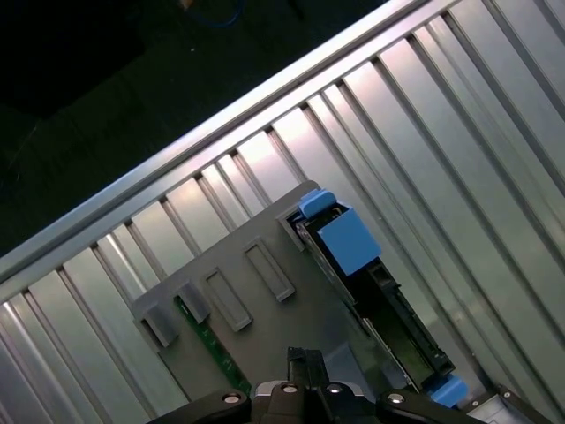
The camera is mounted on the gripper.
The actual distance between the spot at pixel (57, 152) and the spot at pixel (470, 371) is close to 127.3 cm.
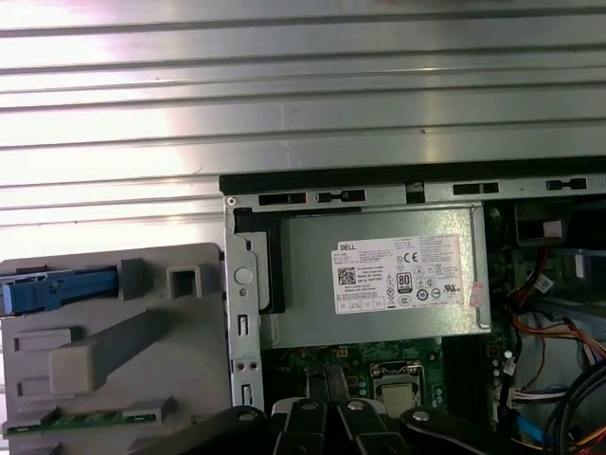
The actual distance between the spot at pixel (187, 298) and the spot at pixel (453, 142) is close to 31.4 cm.
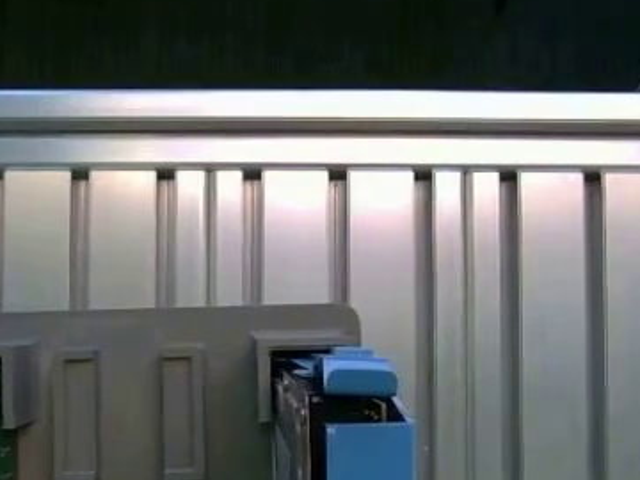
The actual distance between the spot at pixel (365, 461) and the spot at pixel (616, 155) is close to 24.2 cm.
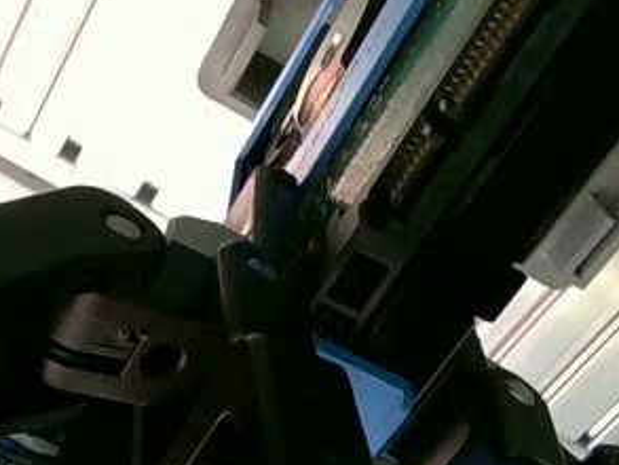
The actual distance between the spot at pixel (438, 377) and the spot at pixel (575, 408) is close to 35.9 cm.
